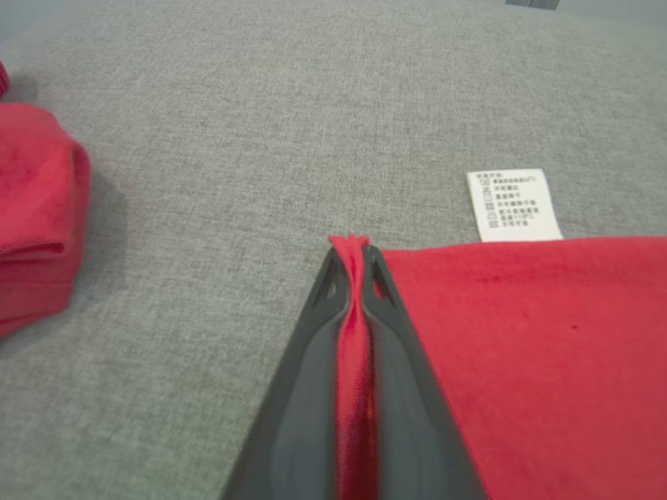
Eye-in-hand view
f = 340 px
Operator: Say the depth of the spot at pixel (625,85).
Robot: 14.6 centimetres
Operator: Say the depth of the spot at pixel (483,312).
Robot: 9.0 centimetres
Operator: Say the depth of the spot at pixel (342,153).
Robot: 12.4 centimetres
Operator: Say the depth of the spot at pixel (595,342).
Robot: 8.6 centimetres
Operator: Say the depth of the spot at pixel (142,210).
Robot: 11.3 centimetres
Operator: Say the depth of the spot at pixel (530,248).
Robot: 9.8 centimetres
